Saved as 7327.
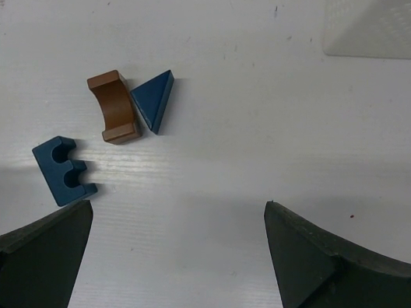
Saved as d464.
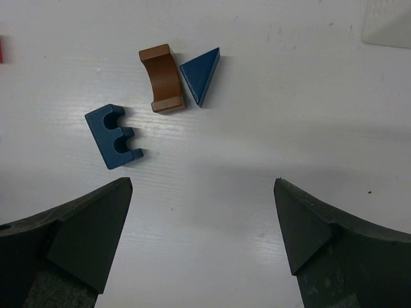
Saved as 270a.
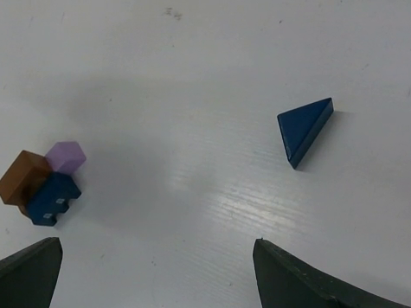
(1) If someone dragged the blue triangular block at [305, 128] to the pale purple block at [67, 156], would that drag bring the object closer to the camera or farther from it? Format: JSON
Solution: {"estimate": "farther"}
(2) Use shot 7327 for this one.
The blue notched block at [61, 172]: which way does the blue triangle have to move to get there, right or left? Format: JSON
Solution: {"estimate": "left"}
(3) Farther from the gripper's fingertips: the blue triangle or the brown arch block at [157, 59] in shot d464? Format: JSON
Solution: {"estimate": "brown arch block"}
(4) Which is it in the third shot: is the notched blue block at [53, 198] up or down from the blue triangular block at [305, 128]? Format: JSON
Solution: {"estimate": "down"}
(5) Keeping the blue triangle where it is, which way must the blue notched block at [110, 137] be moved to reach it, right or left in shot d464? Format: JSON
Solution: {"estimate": "right"}
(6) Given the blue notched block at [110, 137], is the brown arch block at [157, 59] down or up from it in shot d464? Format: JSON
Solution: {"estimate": "up"}
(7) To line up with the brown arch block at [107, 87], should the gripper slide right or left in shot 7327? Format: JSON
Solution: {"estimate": "left"}
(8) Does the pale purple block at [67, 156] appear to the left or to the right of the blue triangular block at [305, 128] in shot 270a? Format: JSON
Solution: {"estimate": "left"}
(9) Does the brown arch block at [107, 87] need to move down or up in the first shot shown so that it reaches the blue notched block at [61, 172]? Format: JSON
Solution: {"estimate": "down"}
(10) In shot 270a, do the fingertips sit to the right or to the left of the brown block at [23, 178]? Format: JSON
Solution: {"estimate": "right"}
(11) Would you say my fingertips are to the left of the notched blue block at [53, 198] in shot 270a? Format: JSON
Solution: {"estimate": false}
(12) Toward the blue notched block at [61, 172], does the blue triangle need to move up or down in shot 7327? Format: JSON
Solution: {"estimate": "down"}
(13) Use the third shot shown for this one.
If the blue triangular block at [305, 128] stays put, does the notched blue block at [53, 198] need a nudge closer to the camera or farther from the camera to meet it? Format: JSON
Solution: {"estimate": "closer"}
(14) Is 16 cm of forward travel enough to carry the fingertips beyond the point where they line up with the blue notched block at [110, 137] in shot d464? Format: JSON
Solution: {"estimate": true}
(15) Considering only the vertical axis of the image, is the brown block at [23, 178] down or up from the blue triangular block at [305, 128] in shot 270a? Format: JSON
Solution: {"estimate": "down"}
